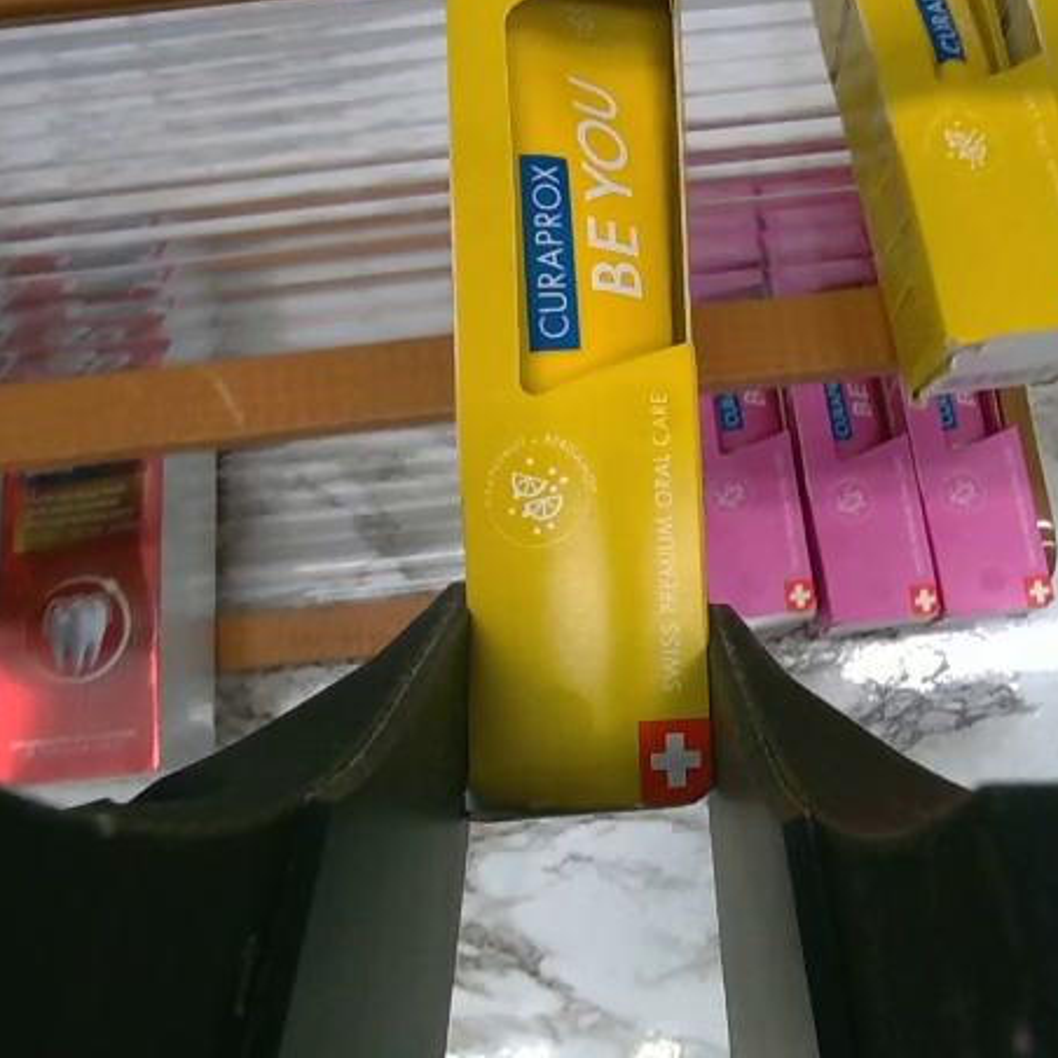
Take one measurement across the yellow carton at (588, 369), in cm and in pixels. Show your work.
Actual size ≈ 3.4 cm
Opposite edges: (458, 374), (694, 366)
Apparent size = √((694 - 458)² + (374 - 366)²) = 236 px
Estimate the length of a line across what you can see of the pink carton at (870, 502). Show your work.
Actual size ≈ 3.7 cm
Opposite edges: (808, 511), (917, 496)
Apparent size = √((917 - 808)² + (511 - 496)²) = 110 px
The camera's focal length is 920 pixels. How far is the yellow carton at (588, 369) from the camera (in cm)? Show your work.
Depth = focal length × actual size / apparent size = 920 × 3.4 / 236 = 13.3 cm
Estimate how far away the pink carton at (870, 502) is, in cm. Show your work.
Depth = focal length × actual size / apparent size = 920 × 3.7 / 110 = 30.9 cm
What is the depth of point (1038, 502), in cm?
31.0
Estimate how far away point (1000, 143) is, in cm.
18.3
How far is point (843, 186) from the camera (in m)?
0.34
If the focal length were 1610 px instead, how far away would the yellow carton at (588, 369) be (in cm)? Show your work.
Depth = focal length × actual size / apparent size = 1610 × 3.4 / 236 = 23.2 cm
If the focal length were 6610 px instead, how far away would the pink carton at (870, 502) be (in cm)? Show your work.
Depth = focal length × actual size / apparent size = 6610 × 3.7 / 110 = 222.3 cm
